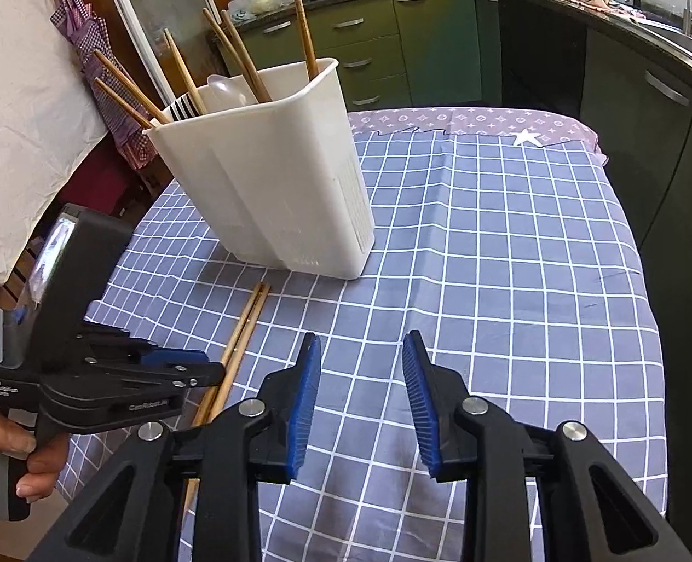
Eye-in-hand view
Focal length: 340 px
How much further away from here is pixel <626, 143> than pixel <301, 258>?
(A) 28.5 centimeters
(B) 16.3 centimeters
(C) 5.3 centimeters
(D) 9.3 centimeters
=> (A)
How much further away from here is pixel <548, 73> than pixel <339, 419>?
(A) 87.3 centimeters
(B) 129.3 centimeters
(C) 59.0 centimeters
=> (C)
How much further away from here is pixel <485, 151> than pixel <356, 335>?
(A) 8.6 centimeters
(B) 4.2 centimeters
=> (A)
how far away is pixel <443, 133> from the camera in this shot
(A) 35.9 centimeters
(B) 73.1 centimeters
=> (A)
Quick check: how far is pixel <485, 151> from pixel <301, 258>?
(A) 23.2 centimeters
(B) 43.2 centimeters
=> (A)
